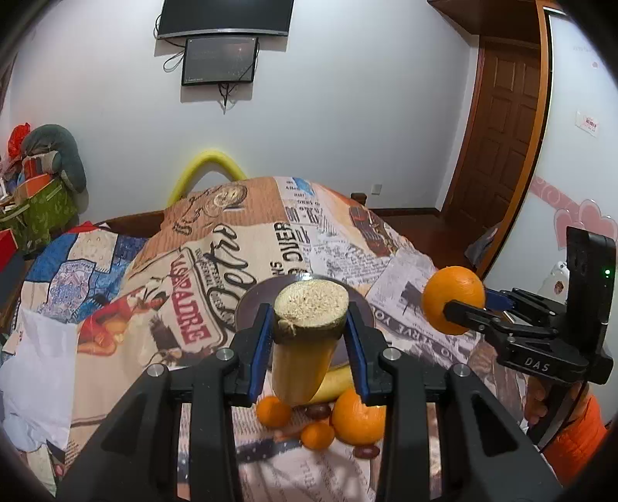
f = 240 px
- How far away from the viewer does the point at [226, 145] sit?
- About 125.1 cm.
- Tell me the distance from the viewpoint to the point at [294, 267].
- It's 44.3 cm away.
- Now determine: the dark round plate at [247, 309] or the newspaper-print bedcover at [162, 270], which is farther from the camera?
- That would be the newspaper-print bedcover.
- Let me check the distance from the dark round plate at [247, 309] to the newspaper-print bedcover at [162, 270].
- About 22.9 cm.
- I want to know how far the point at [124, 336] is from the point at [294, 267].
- About 32.0 cm.
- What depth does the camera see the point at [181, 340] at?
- Its depth is about 25.3 cm.
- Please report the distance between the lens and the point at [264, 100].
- The camera is 117.0 cm from the point at [264, 100].
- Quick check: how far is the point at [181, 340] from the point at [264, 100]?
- I'd say 134.4 cm.
